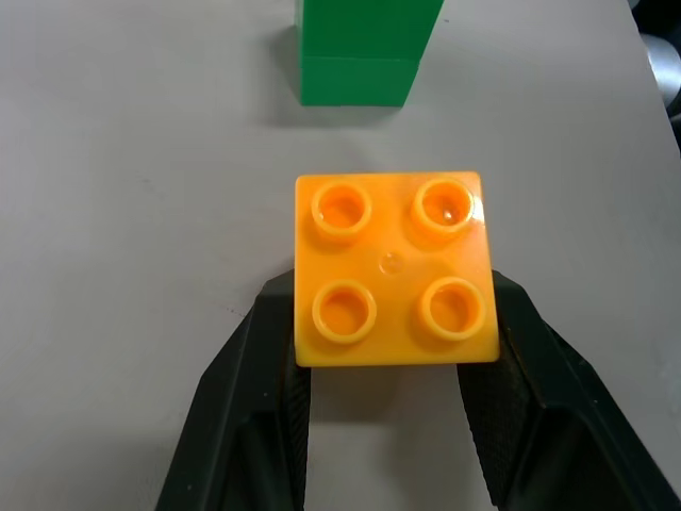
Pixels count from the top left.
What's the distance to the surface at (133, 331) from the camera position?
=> 98 mm
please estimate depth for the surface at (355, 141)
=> 124 mm
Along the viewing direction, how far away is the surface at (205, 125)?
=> 121 mm
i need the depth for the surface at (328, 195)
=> 73 mm
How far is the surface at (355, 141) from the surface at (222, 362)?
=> 79 mm
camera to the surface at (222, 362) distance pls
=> 68 mm
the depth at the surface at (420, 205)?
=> 71 mm
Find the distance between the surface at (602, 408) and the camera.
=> 60 mm
